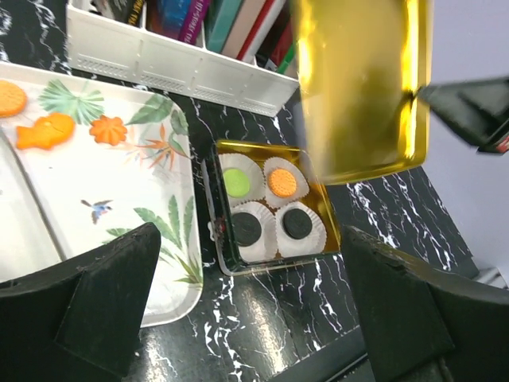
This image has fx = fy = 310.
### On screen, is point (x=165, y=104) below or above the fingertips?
Point (x=165, y=104) appears above the fingertips in the frame.

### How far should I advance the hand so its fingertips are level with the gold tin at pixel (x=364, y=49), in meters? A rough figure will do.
The gold tin at pixel (x=364, y=49) is 0.21 m ahead.

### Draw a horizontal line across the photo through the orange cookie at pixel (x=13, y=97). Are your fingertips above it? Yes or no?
No.

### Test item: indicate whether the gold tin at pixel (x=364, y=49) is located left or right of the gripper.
For the gold tin at pixel (x=364, y=49), it's right.

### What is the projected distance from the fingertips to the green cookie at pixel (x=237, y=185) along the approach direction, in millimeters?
About 214 mm.

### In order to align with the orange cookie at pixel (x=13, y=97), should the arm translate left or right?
Should be left.

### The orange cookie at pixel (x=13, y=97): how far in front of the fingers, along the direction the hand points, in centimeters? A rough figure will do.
Estimated 22 cm.

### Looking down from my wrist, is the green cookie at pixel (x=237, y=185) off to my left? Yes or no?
Yes.

